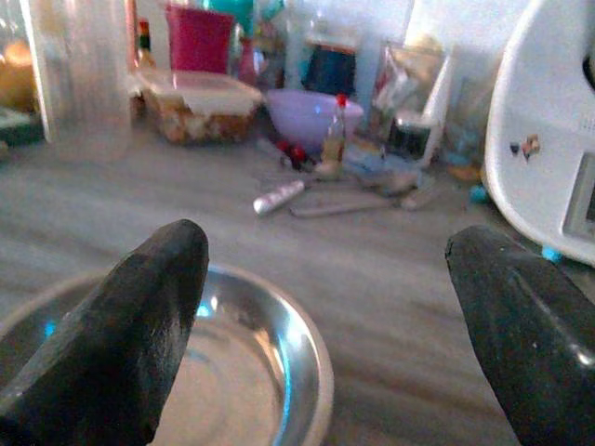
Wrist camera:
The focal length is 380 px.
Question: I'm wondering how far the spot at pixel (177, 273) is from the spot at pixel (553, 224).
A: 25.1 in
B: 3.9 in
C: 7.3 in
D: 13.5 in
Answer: D

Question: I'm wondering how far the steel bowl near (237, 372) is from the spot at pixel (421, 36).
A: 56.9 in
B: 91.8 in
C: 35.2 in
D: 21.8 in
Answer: D

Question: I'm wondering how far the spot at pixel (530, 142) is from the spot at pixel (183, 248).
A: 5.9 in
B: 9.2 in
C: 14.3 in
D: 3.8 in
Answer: C

